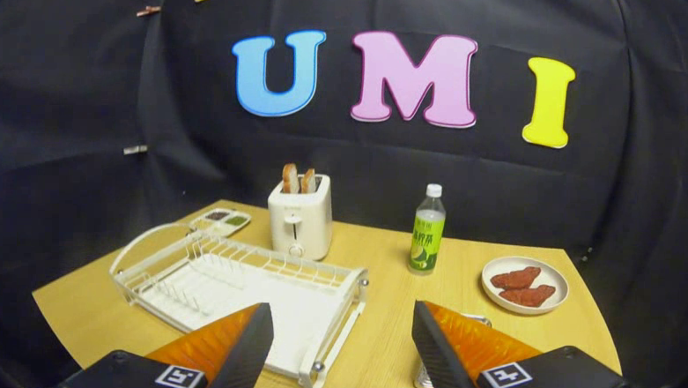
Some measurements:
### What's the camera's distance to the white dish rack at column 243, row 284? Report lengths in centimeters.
It's about 51.1 cm away.

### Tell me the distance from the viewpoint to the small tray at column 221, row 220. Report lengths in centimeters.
Roughly 77.4 cm.

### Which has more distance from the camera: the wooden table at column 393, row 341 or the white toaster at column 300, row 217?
I'd go with the white toaster.

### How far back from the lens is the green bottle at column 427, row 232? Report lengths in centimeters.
I'd say 53.8 cm.

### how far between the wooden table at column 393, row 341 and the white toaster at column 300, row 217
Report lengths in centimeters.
That's roughly 32.2 cm.

